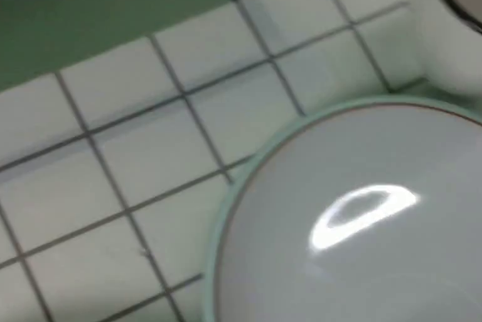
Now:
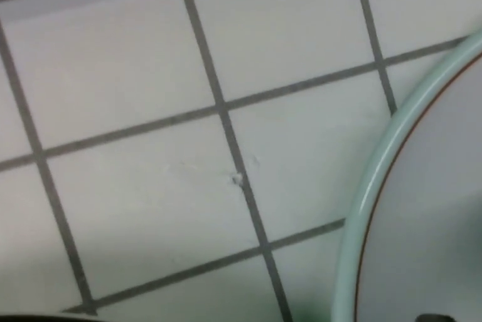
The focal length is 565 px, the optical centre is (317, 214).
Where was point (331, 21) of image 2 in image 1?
[190, 147]
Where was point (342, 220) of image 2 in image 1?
[214, 266]
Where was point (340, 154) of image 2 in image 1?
[207, 225]
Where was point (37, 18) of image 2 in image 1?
[14, 179]
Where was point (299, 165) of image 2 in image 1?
[182, 236]
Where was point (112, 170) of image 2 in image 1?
[65, 259]
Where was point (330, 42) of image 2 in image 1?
[191, 159]
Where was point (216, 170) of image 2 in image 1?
[129, 248]
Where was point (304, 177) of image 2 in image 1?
[185, 243]
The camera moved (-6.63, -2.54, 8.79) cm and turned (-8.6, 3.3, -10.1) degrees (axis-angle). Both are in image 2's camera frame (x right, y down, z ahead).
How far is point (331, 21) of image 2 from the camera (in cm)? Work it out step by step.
Match in image 1: (190, 147)
Lens distortion: small
Corrected for the turn = (190, 147) rotated by (8.6, -3.3, 10.1) degrees = (173, 32)
Parallax in x = 173 - 331 = -158 px
Pixels from centre = 173 - 317 = -144 px
Depth = (focal length * move right - pixels from centre * move ahead) / parallax = (565 * (-6.63) - (-144) * 8.79) / (-158) = (-3745.95 - (-1265.76)) / (-158) = -2480.19 / (-158) = 15.7 cm
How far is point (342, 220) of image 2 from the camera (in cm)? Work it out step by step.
Match in image 1: (214, 266)
Lens distortion: small
Corrected for the turn = (214, 266) rotated by (8.6, -3.3, 10.1) degrees = (180, 160)
Parallax in x = 180 - 342 = -162 px
Pixels from centre = 180 - 317 = -137 px
Depth = (focal length * move right - pixels from centre * move ahead) / parallax = (565 * (-6.63) - (-137) * 8.79) / (-162) = (-3745.95 - (-1204.23)) / (-162) = -2541.72 / (-162) = 15.7 cm
